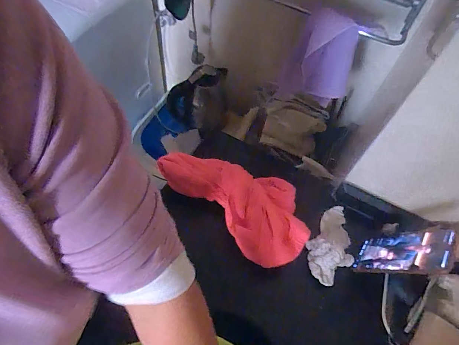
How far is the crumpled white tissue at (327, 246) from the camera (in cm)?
52.1
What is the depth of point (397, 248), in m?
0.456
